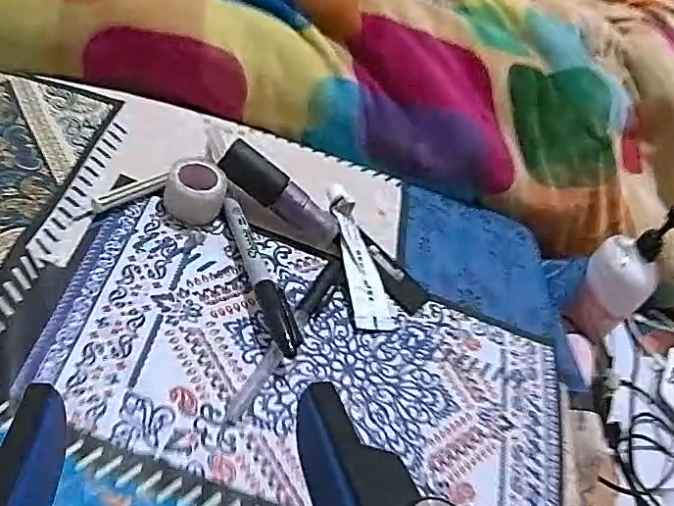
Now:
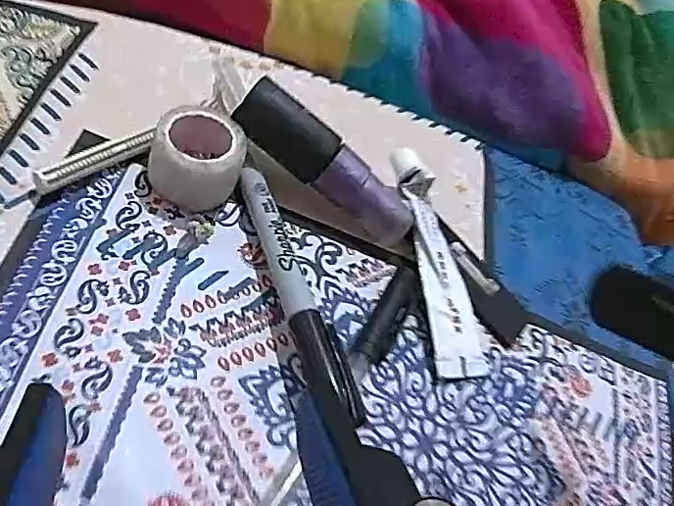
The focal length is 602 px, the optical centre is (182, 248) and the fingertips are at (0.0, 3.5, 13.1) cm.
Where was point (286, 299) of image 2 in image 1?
[253, 278]
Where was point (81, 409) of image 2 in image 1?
[127, 336]
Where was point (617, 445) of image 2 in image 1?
[505, 386]
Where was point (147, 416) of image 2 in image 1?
[167, 342]
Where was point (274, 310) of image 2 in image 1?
[246, 285]
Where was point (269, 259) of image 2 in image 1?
[242, 255]
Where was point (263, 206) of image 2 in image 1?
[238, 221]
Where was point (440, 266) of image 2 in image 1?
[358, 259]
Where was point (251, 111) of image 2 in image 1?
[229, 160]
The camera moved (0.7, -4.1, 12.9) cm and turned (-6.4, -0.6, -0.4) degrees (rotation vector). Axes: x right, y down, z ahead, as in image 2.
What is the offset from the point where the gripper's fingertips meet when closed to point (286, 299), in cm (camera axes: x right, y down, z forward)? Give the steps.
In image 1: (253, 278)
Lens distortion: small
Corrected for the turn = (253, 278) rotated by (6.4, 0.6, 0.4) degrees = (259, 211)
Shift in y = 211 - 299 = -88 px
Pixels from centre = 211 - 248 = -37 px
Depth = (focal length * move down - pixels from centre * move ahead) / shift = (602 * (-4.1) - (-37) * 12.9) / (-88) = (-2468.2 - (-477.3)) / (-88) = -1990.9 / (-88) = 22.6 cm
Right of the camera = (x - centre x) * depth / focal length = (286 - 182) * 22.6 / 602 = 3.9 cm
Down from the camera = (y - centre y) * depth / focal length = (299 - 248) * 22.6 / 602 = 1.9 cm
Offset = (right, down, depth) - fingertips = (3.9, 1.9, 22.6) - (0.0, 3.5, 13.1) = (3.9, -1.6, 9.5) cm
Between the fingers? no
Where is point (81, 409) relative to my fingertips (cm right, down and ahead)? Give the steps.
In image 1: (127, 336)
Lens distortion: small
Corrected for the turn = (127, 336) rotated by (6.4, 0.6, 0.4) degrees = (133, 268)
Shift in y = 268 - 409 = -141 px
Pixels from centre = 268 - 248 = 20 px
Depth = (focal length * move down - pixels from centre * move ahead) / shift = (602 * (-4.1) - 20 * 12.9) / (-141) = (-2468.2 - 258) / (-141) = -2726.2 / (-141) = 19.3 cm
Right of the camera: about -3.4 cm
Down from the camera: about 5.4 cm
Offset = (right, down, depth) - fingertips = (-3.4, 5.4, 19.3) - (0.0, 3.5, 13.1) = (-3.4, 1.9, 6.2) cm
Between the fingers? no
